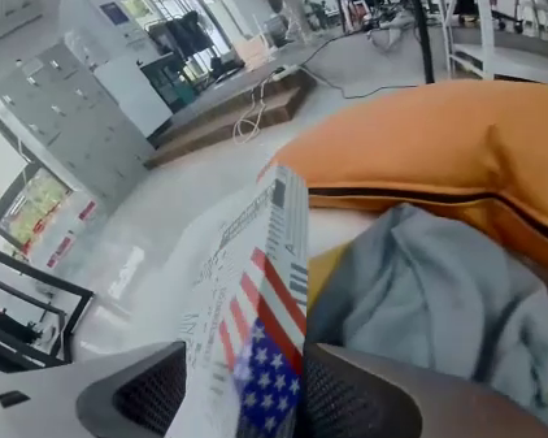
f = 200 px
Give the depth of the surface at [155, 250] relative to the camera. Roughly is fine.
3 feet
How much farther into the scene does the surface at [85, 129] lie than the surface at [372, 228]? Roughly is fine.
4 feet
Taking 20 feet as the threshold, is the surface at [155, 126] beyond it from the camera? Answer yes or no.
no
